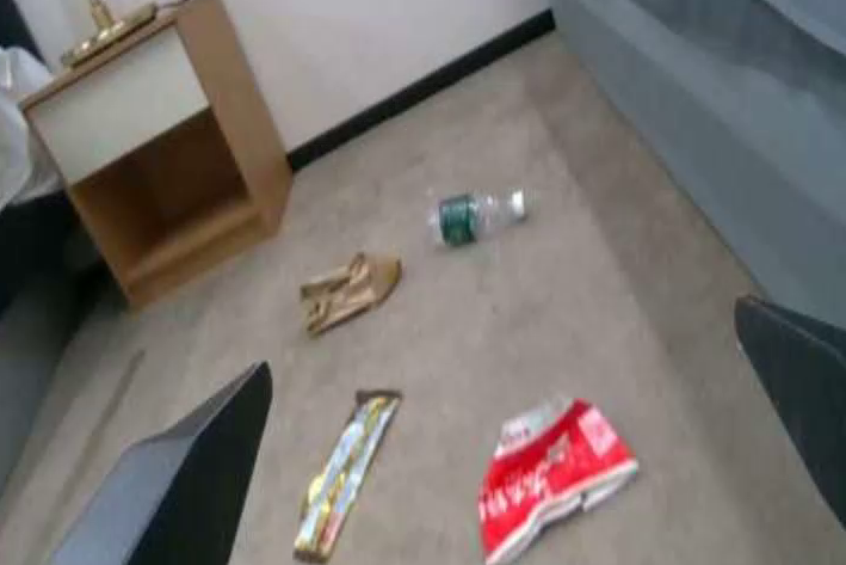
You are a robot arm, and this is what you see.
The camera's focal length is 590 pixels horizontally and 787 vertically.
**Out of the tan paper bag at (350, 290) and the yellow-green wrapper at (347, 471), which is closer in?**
Looks like the yellow-green wrapper.

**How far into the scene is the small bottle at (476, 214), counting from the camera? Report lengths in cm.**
Approximately 99.0 centimetres.

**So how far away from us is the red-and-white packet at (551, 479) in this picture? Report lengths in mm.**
I'd say 584 millimetres.

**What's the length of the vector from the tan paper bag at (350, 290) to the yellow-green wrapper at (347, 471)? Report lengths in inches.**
Best guess: 12.0 inches.

